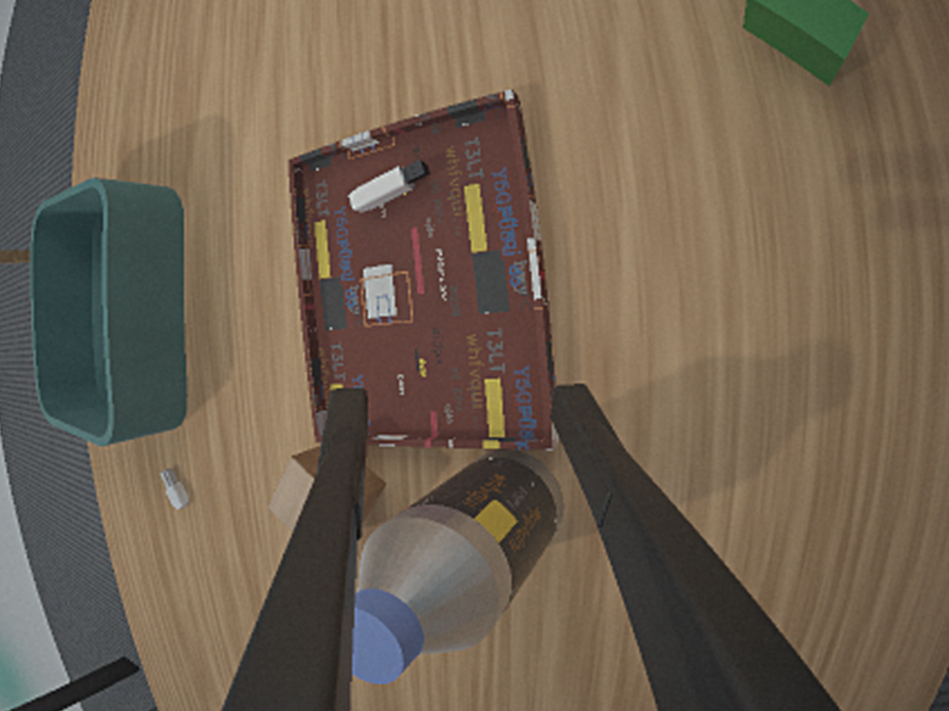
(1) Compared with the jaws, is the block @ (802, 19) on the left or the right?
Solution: right
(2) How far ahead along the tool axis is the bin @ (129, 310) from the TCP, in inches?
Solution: 8.3
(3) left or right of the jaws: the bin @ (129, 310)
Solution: left
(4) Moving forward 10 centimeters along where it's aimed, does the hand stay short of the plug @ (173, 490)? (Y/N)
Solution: Y
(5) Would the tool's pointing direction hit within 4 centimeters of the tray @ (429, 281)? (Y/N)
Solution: Y
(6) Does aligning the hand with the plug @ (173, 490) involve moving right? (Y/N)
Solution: N
